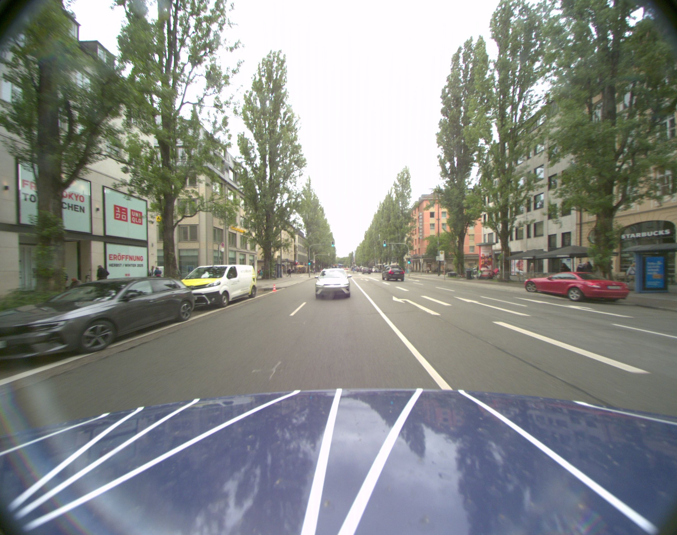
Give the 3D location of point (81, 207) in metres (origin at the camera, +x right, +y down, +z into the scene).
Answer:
(-17.16, -4.16, 15.77)

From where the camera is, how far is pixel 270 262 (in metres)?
32.5

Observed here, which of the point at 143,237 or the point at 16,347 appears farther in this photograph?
the point at 143,237

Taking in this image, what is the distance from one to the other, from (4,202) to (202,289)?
12.9 metres

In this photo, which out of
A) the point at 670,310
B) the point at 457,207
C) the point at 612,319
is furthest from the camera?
the point at 457,207

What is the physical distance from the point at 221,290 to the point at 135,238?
16167 millimetres

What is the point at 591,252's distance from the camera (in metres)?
14.8

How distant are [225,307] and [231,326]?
10.6ft

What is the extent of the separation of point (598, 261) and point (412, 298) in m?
12.3

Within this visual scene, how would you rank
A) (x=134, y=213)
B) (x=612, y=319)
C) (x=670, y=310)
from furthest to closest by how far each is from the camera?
(x=134, y=213) > (x=670, y=310) > (x=612, y=319)

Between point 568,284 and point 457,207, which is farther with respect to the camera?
point 457,207

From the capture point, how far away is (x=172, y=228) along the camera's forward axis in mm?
14538

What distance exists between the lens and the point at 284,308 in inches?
400

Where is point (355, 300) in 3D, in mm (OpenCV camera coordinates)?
(767, 1496, 11616)

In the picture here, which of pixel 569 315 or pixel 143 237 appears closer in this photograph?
pixel 569 315

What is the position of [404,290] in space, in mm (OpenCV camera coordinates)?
(4318, 1379, 15854)

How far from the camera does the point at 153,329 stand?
6.11m

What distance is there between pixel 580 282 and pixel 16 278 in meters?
28.1

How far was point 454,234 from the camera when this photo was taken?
3245cm

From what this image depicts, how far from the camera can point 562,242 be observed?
25.5 m

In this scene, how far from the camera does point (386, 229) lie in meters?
77.7

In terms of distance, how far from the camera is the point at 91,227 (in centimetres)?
1639

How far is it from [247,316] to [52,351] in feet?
15.8
